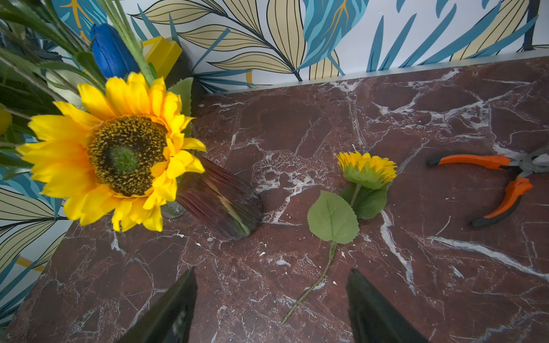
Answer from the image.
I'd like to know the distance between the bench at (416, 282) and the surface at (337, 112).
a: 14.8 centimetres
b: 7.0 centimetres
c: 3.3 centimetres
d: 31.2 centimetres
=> d
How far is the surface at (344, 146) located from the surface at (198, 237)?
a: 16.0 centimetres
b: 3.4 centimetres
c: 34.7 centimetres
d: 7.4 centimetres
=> c
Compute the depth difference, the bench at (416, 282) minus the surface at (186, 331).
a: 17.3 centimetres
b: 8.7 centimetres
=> a
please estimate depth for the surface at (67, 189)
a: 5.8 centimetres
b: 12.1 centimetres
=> b
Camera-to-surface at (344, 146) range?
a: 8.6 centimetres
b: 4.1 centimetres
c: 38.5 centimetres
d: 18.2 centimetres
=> c
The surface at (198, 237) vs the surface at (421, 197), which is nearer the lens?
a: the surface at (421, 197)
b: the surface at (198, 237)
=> a
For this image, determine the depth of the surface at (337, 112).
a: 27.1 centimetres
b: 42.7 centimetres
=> b
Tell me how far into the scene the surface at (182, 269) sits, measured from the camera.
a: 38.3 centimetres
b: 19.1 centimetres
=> a
